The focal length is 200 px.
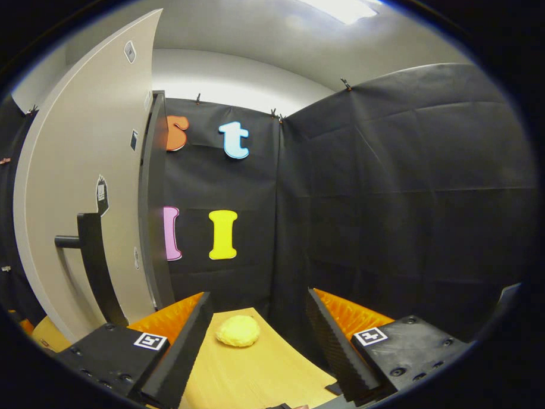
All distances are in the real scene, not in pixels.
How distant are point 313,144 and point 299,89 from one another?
1.12 metres

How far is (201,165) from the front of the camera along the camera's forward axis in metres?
0.85

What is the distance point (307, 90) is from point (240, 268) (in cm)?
186.7

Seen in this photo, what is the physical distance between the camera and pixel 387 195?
58.5cm

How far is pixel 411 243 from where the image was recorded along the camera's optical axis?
0.50m

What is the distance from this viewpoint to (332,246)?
753mm

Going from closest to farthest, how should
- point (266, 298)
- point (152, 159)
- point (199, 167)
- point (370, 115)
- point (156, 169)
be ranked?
1. point (152, 159)
2. point (156, 169)
3. point (370, 115)
4. point (199, 167)
5. point (266, 298)

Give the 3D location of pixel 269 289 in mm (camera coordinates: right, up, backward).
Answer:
(-10, -556, -1009)

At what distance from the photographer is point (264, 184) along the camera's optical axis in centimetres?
101.6

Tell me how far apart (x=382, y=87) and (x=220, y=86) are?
1037mm

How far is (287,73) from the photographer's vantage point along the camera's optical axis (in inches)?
58.34

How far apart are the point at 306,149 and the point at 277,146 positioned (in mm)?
235

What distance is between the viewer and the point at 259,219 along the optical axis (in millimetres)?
993

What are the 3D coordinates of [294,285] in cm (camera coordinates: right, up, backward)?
(11.8, -46.6, -89.1)

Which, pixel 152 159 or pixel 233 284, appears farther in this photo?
pixel 233 284

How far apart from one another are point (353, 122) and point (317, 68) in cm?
150.8

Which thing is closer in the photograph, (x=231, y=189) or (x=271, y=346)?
(x=271, y=346)

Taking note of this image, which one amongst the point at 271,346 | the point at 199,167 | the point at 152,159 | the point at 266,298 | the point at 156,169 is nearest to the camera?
the point at 152,159

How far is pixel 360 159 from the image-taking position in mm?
679

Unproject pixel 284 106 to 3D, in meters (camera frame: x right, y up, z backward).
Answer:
(0.102, 0.825, -1.255)

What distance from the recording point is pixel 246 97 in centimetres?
109.9

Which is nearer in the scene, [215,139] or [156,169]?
[156,169]

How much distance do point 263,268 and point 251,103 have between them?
1.16 meters
